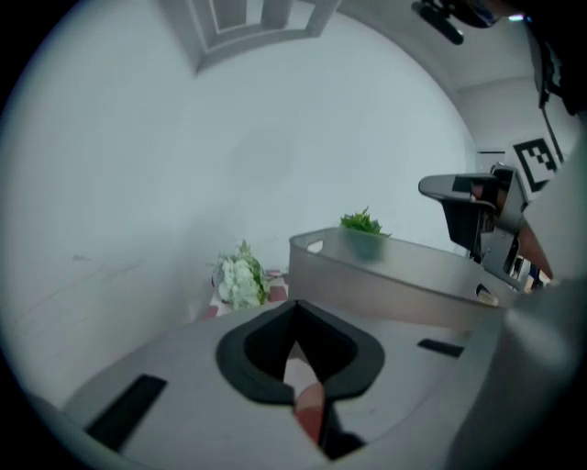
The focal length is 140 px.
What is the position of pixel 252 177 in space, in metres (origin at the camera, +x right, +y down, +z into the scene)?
(-0.148, -0.217, 0.474)

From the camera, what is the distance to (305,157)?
491 mm

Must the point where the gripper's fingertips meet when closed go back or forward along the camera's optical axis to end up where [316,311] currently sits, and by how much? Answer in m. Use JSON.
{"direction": "back", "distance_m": 0.025}

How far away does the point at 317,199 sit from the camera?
1.796 feet

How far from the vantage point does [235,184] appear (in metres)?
0.466

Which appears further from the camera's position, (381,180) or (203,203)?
(381,180)

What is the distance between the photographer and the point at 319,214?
565mm

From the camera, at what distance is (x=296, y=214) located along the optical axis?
0.547m

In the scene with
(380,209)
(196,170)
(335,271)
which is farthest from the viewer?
(380,209)

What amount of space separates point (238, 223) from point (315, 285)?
1.411ft

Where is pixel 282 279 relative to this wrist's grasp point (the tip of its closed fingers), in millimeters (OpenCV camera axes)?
(-51, 125, 450)

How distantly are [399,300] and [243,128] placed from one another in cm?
62.0

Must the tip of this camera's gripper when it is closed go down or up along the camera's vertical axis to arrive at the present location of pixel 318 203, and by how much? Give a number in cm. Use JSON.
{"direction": "up", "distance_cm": 19.0}

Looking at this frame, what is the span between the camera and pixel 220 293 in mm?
378

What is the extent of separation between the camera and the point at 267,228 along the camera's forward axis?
538mm

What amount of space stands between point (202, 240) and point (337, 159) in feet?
2.111

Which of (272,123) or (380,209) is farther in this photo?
(380,209)

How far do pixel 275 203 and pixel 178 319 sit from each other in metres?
0.721

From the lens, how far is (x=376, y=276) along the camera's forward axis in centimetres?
12.5

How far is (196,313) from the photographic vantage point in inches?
22.80

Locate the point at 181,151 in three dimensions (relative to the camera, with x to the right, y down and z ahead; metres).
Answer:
(-0.416, -0.319, 0.380)

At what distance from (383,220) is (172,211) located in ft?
3.147

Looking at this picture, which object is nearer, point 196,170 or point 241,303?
point 241,303

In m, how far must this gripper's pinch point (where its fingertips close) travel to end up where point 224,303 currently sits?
0.387

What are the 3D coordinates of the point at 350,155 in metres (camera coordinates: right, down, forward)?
(0.249, -0.351, 0.522)

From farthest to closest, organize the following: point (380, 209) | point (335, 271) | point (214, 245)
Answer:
point (380, 209) → point (214, 245) → point (335, 271)

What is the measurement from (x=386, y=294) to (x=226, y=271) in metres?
0.399
